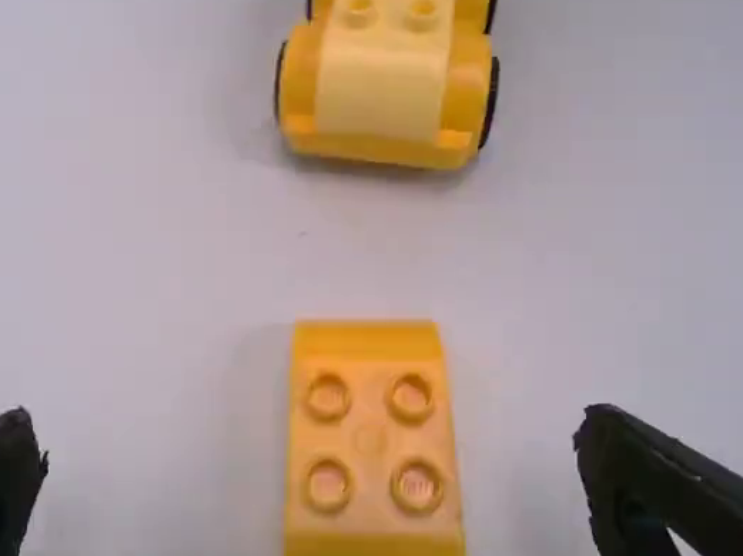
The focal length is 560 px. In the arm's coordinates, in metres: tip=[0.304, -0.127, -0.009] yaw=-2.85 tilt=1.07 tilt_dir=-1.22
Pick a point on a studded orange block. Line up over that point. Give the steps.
Studded orange block: at (370, 436)
Going straight down, the gripper lands at: (315, 448)
Gap right in the image ≈ 0.010 m
Gap up in the image ≈ 0.002 m
Image right, in the arm's axes = (cos(yaw), sin(yaw)) = (cos(-2.85), sin(-2.85)) = (-0.958, -0.287)
Image up, in the arm's axes = (-sin(yaw), cos(yaw)) = (0.287, -0.958)
Move = gap right * image right + gap up * image up = 0.010 * (-0.958, -0.287) + 0.002 * (0.287, -0.958) = (-0.009, -0.005) m
New position = tip + move = (0.304, -0.127) + (-0.009, -0.005) = (0.295, -0.132) m
Length of the move = sqrt((-0.009)^2 + (-0.005)^2) = 0.010 m
Lined up before the move (within 0.02 m)? 0.010 < 0.02, so yes
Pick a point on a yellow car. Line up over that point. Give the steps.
Yellow car: at (388, 66)
Going straight down, the gripper lands at: (315, 448)
Gap right in the image ≈ 0.021 m
Gap up in the image ≈ 0.088 m
Image right, in the arm's axes = (cos(yaw), sin(yaw)) = (cos(-2.85), sin(-2.85)) = (-0.958, -0.287)
Image up, in the arm's axes = (-sin(yaw), cos(yaw)) = (0.287, -0.958)
Move = gap right * image right + gap up * image up = 0.021 * (-0.958, -0.287) + 0.088 * (0.287, -0.958) = (0.005, -0.090) m
New position = tip + move = (0.304, -0.127) + (0.005, -0.090) = (0.309, -0.217) m
Length of the move = sqrt(0.005^2 + (-0.090)^2) = 0.090 m
Lined up before the move (within 0.02 m)? 0.090 >= 0.02, so no
